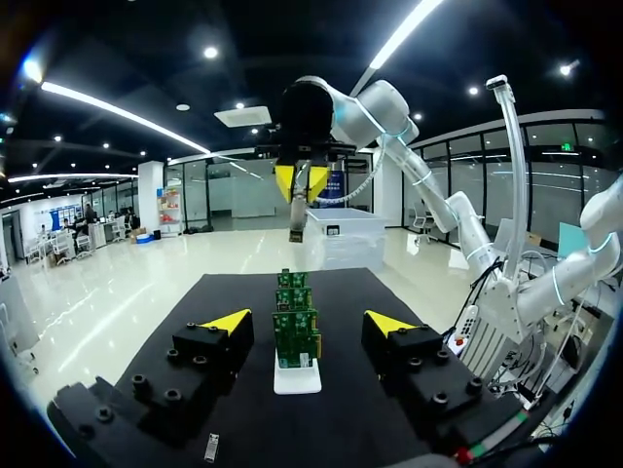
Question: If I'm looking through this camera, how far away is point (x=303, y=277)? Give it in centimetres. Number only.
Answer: 41.6

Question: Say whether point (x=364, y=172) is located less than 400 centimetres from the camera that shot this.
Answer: No

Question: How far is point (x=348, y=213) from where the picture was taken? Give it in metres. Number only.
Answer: 3.116

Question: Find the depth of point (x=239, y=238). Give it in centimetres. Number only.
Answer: 461.3

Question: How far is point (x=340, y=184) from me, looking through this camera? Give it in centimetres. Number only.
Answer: 523.4

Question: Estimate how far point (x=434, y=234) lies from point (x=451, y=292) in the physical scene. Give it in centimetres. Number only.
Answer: 314.9

